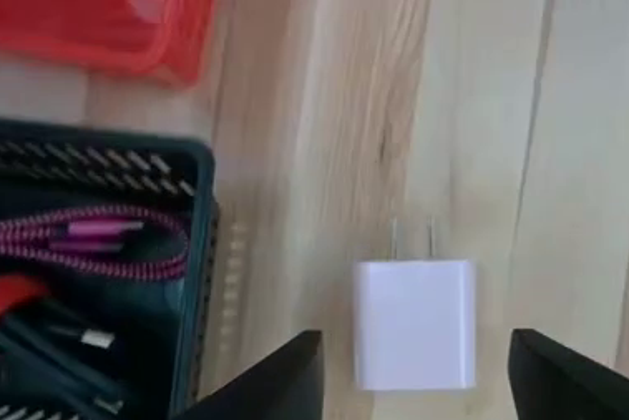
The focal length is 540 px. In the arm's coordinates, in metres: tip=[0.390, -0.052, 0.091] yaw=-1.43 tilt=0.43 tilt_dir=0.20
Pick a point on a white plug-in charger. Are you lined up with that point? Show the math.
White plug-in charger: at (415, 311)
Spot straight below the gripper: (411, 336)
Error right in the image: about 0.001 m
Error up in the image: about 0.009 m
Image right, in the arm's axes = (cos(yaw), sin(yaw)) = (cos(-1.43), sin(-1.43)) = (0.140, -0.990)
Image up, in the arm's axes = (-sin(yaw), cos(yaw)) = (0.990, 0.140)
Move = error right * image right + error up * image up = 0.001 * (0.140, -0.990) + 0.009 * (0.990, 0.140) = (0.009, 0.000) m
New position = tip + move = (0.390, -0.052) + (0.009, 0.000) = (0.399, -0.052) m
Length of the move = sqrt(0.009^2 + 0.000^2) = 0.009 m
Lined up (within 0.02 m)? 0.009 < 0.02, so yes
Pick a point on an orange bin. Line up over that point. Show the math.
Orange bin: at (110, 14)
Spot straight below the gripper: (411, 336)
Error right in the image: about -0.115 m
Error up in the image: about 0.123 m
Image right, in the arm's axes = (cos(yaw), sin(yaw)) = (cos(-1.43), sin(-1.43)) = (0.140, -0.990)
Image up, in the arm's axes = (-sin(yaw), cos(yaw)) = (0.990, 0.140)
Move = error right * image right + error up * image up = -0.115 * (0.140, -0.990) + 0.123 * (0.990, 0.140) = (0.106, 0.131) m
New position = tip + move = (0.390, -0.052) + (0.106, 0.131) = (0.496, 0.079) m
Length of the move = sqrt(0.106^2 + 0.131^2) = 0.169 m
Lined up before moving (within 0.02 m)? 0.169 >= 0.02, so no
